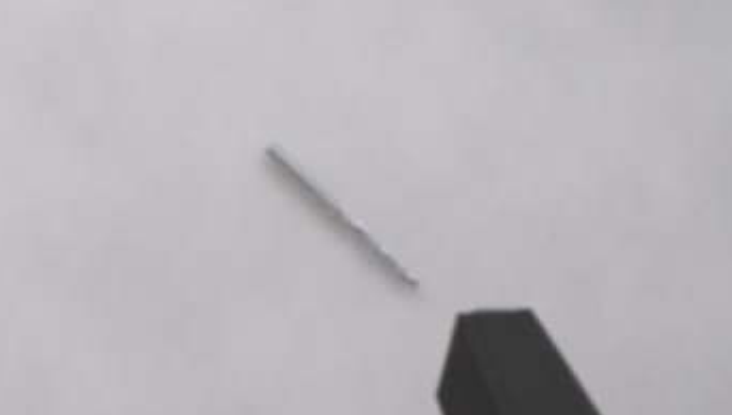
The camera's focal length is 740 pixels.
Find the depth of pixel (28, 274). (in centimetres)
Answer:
I'd say 22cm.
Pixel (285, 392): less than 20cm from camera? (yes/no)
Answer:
no
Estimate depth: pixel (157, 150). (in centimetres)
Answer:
Somewhere near 22cm.
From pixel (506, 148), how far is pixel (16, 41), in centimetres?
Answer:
I get 16cm.
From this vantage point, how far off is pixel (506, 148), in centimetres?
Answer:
Maybe 24cm.
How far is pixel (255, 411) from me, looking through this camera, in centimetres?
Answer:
Close to 24cm.
